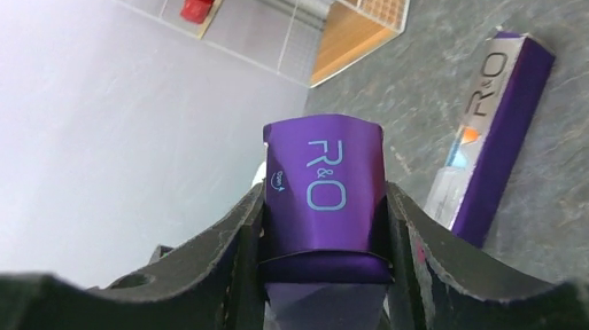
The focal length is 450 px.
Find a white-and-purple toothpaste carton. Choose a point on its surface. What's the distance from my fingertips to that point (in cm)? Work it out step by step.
Where the fingertips would meet: at (327, 193), depth ≈ 14.9 cm
White-and-purple toothpaste carton: at (510, 80), depth ≈ 38.1 cm
Ahead = object depth - fingertip depth = 38.1 - 14.9 = 23.2 cm
Right of the fingertips ≈ 15.3 cm
Down from the fingertips ≈ -6.3 cm
Distance = sqrt(ahead^2 + right^2 + down^2) = sqrt(23.2^2 + 15.3^2 + (-6.3)^2) = 28.5 cm
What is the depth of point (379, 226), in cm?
12.4
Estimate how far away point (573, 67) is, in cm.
37.7
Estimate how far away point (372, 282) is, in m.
0.118
